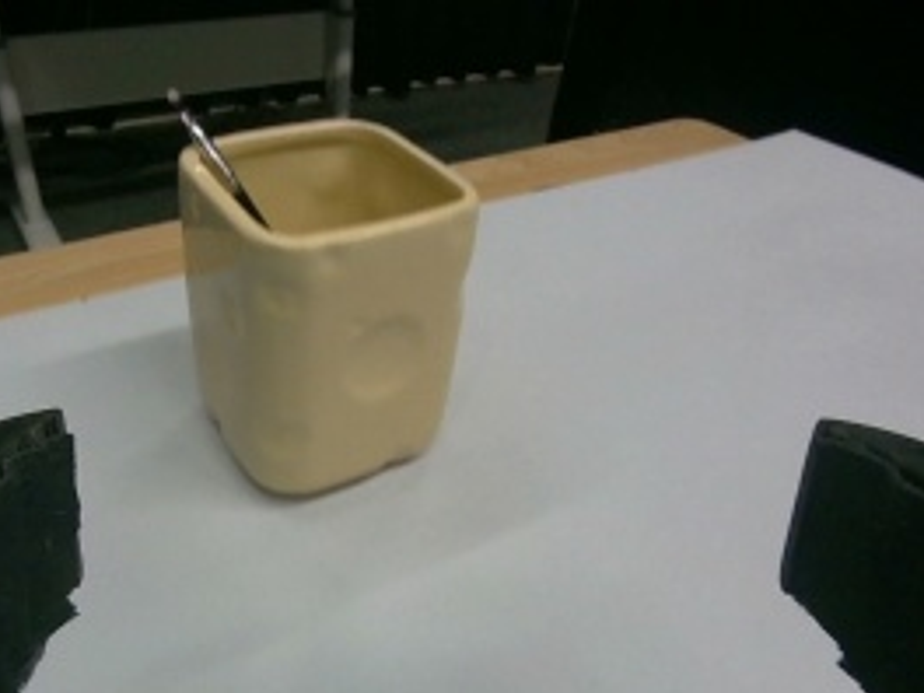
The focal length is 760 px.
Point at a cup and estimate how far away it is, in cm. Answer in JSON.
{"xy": [327, 288], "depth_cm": 22.4}
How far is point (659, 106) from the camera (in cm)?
147.7
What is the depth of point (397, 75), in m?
2.33
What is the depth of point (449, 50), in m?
2.38
